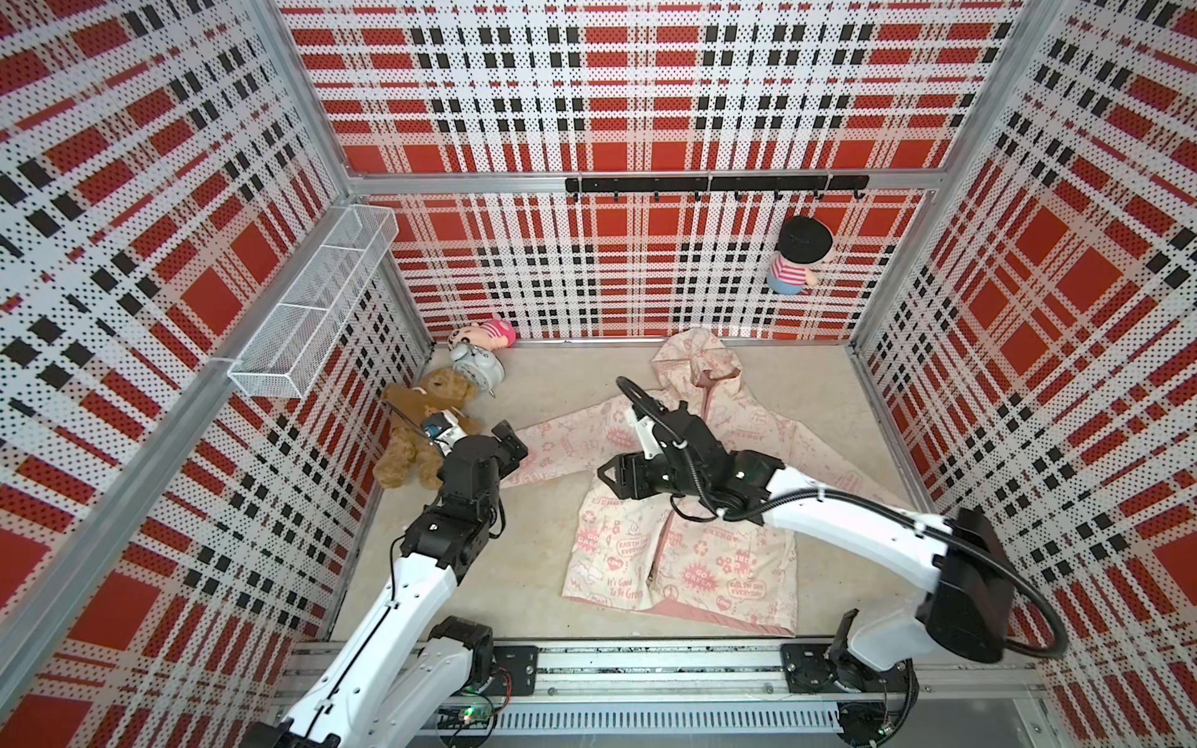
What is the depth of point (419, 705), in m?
0.534
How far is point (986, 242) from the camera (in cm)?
84.0
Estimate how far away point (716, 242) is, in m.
1.056
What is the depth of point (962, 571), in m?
0.412
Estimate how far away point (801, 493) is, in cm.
51.9
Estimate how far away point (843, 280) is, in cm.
113.8
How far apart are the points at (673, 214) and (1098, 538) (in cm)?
89.0
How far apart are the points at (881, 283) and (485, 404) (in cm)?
101.5
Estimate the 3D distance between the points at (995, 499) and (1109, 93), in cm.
64.1
